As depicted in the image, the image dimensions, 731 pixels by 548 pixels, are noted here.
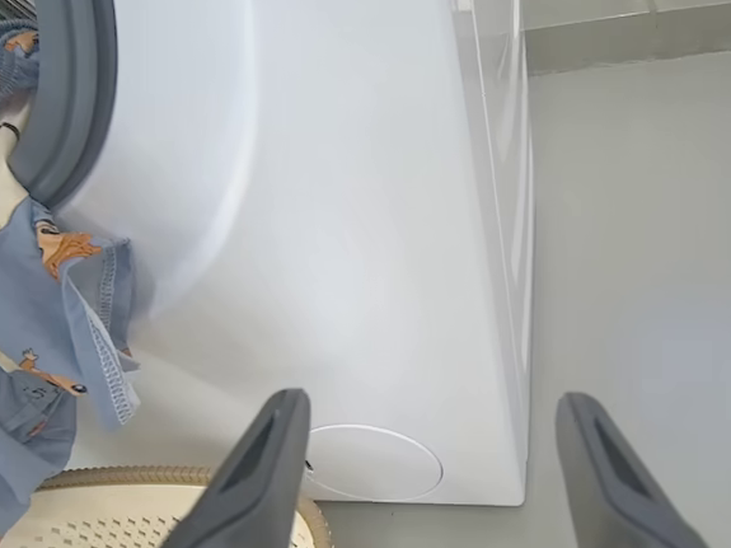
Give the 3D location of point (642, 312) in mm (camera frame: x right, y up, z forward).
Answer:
(258, -36, 566)

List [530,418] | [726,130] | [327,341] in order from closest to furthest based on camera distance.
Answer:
1. [327,341]
2. [530,418]
3. [726,130]

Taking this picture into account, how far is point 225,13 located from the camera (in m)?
0.247

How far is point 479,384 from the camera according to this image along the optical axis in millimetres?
350

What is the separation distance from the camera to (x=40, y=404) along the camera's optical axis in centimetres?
36.2

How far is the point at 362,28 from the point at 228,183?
0.346 feet

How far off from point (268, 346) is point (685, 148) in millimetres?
601

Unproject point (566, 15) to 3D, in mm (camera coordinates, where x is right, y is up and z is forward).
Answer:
(287, 367, 897)

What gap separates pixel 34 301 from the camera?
0.294m

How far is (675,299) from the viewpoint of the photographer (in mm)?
569

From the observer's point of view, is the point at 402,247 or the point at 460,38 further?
the point at 402,247

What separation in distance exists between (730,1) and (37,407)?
36.88 inches

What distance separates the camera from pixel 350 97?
0.245 meters

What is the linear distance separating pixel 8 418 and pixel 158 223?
0.452ft

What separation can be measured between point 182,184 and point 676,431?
402mm

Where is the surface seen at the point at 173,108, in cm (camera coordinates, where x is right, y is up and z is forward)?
(-8.3, 7.1, 28.5)

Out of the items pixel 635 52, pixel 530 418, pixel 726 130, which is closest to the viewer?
pixel 530 418

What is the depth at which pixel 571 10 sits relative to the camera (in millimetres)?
903

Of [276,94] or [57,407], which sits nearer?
[276,94]

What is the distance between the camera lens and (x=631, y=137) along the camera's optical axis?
77.3 centimetres

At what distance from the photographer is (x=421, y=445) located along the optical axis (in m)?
0.407

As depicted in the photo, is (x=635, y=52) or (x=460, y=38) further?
(x=635, y=52)

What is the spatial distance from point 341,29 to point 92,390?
0.194 m
